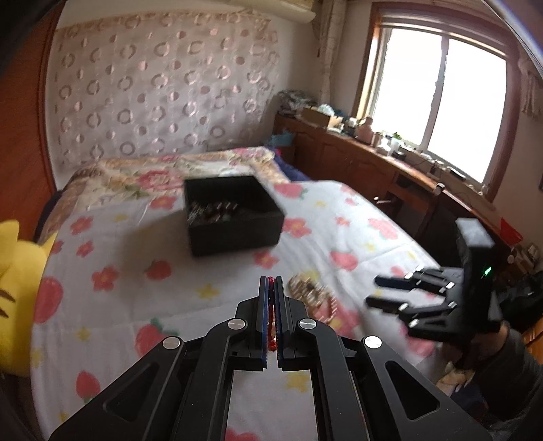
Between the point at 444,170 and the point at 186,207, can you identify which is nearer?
the point at 186,207

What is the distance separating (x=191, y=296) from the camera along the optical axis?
0.709 feet

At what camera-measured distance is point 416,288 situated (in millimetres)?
214

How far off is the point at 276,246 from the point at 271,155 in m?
1.20

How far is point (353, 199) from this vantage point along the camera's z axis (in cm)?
49.1

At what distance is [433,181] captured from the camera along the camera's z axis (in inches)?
44.86

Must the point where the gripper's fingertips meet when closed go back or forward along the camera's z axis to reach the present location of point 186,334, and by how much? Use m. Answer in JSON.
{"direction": "forward", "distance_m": 0.048}

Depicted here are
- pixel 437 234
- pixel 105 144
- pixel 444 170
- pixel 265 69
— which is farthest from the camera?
pixel 265 69

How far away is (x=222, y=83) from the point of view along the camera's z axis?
160.6 cm

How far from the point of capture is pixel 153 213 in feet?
1.05

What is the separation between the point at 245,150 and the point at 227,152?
0.14m

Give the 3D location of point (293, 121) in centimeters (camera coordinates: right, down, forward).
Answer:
(22.3, -110.0, 189.8)

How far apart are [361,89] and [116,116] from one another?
2.30 metres

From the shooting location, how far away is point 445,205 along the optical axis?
1.951ft

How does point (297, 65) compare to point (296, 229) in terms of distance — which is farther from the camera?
point (297, 65)

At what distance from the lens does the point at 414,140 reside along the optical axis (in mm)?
1398

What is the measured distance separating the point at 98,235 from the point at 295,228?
33.3 centimetres

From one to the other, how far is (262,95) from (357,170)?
1.28m

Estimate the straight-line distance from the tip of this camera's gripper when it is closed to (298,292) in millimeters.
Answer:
126

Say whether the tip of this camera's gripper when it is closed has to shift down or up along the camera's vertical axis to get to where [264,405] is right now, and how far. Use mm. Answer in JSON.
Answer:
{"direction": "down", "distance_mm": 119}

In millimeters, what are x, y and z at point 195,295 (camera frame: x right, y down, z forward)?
(-86, 73, 218)

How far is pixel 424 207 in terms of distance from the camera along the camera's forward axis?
3.459ft

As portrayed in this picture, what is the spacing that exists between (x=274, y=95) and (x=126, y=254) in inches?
89.59

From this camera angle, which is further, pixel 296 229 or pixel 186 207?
pixel 296 229

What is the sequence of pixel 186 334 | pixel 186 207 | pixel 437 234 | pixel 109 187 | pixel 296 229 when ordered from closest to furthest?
pixel 186 334, pixel 186 207, pixel 296 229, pixel 437 234, pixel 109 187

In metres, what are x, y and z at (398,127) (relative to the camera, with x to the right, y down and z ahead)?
(1.179, -0.953, 1.499)

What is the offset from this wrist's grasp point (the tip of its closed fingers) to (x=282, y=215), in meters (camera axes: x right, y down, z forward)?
(0.015, -0.055, 0.144)
